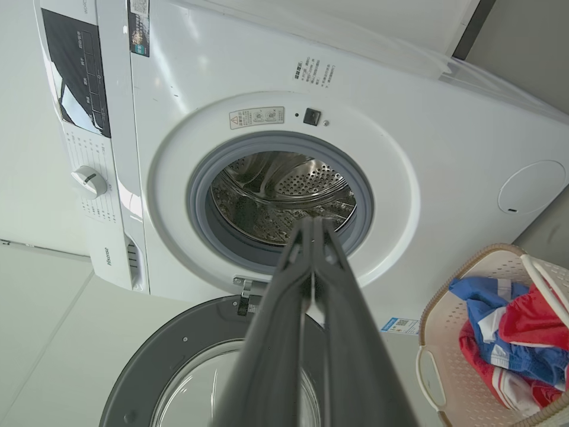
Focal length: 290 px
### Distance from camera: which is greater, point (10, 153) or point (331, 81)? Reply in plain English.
point (10, 153)

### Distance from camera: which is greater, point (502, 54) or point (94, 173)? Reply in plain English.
point (502, 54)

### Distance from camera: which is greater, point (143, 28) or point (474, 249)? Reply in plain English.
point (474, 249)

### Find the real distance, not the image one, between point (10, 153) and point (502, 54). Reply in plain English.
Estimated: 1.718 m.

